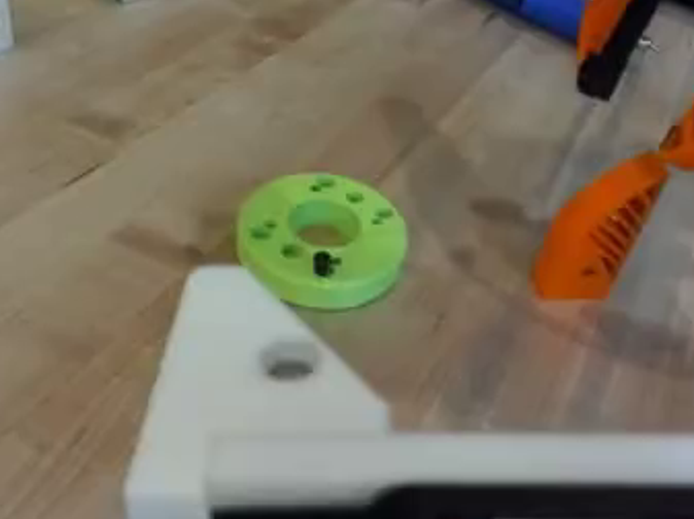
gripper opening for the green disc:
86 millimetres
camera-to-green disc distance:
408 millimetres
